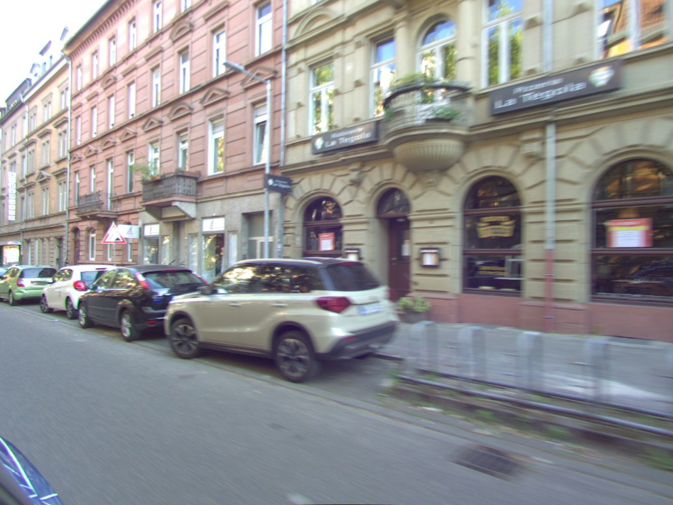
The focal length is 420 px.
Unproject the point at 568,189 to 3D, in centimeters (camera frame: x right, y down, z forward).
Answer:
(448, -118, 797)

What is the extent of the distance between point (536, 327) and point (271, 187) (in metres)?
8.24

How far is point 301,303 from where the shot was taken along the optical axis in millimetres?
5352

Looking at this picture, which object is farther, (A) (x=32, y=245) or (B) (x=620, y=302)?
(A) (x=32, y=245)

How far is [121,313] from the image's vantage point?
8.64m

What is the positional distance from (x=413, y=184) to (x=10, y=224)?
144 ft

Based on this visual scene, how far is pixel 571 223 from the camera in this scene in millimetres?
7944

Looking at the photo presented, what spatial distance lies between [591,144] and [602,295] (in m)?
2.79

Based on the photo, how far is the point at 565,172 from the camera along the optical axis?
8.01 metres

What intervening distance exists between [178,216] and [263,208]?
555 centimetres

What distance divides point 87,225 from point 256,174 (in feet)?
55.3

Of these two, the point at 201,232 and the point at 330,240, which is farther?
the point at 201,232

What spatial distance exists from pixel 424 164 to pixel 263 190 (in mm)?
5177

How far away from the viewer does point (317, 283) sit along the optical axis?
5.40 meters

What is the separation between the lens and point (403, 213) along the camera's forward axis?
36.2 ft

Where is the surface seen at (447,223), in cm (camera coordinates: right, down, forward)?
(260, -67, 974)

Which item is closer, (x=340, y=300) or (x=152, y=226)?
(x=340, y=300)

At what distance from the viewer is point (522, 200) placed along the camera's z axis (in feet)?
33.7

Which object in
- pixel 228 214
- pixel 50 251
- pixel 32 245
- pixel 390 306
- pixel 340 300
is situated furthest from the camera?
pixel 32 245

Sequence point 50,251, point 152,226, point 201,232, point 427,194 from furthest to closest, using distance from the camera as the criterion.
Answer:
point 50,251, point 152,226, point 201,232, point 427,194

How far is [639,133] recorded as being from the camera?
728 centimetres

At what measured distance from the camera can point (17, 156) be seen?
38.4 metres

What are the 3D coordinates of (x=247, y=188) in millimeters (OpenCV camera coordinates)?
(-3166, -2223, 15003)
